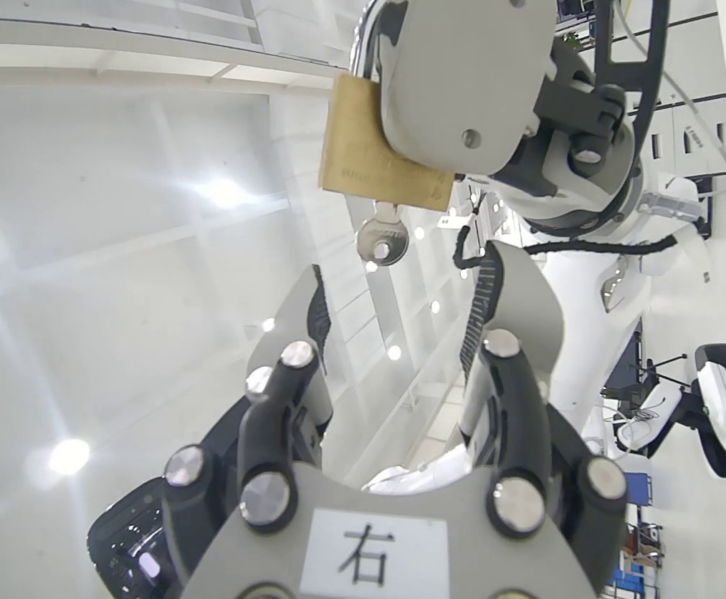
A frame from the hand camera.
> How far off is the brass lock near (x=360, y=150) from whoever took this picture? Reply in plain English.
Around 122 millimeters.
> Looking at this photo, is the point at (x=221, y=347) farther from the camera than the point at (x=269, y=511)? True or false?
True.
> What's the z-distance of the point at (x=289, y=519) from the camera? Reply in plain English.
Maybe 67 millimeters.
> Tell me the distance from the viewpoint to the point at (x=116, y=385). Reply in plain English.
I'd estimate 2786 millimeters.
